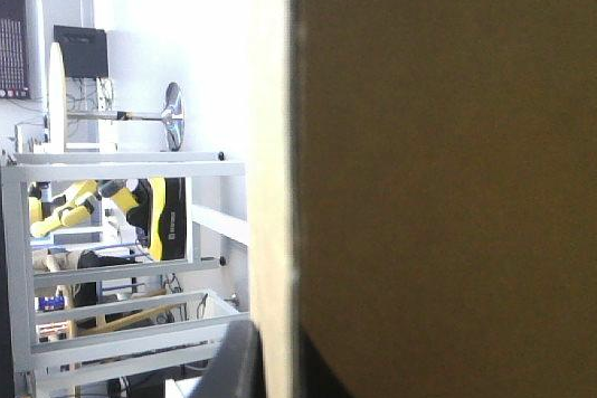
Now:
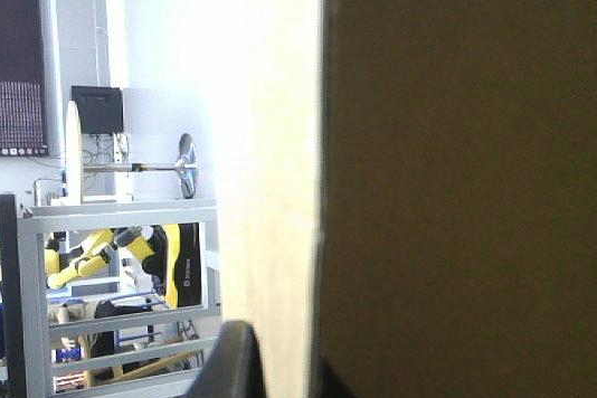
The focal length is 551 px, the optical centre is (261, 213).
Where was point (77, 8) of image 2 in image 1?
out of view
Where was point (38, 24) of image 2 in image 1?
out of view
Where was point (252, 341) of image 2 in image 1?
on the gripper
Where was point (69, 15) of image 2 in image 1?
out of view
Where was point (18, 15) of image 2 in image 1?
out of view
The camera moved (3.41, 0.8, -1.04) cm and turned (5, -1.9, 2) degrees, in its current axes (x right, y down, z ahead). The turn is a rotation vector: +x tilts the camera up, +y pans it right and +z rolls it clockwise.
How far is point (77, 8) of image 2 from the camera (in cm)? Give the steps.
Same point in image 1: out of view, so can't triangulate
Depth ~ 453.9 cm
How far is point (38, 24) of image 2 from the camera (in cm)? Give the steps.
Same point in image 1: out of view, so can't triangulate
Depth ~ 445.9 cm
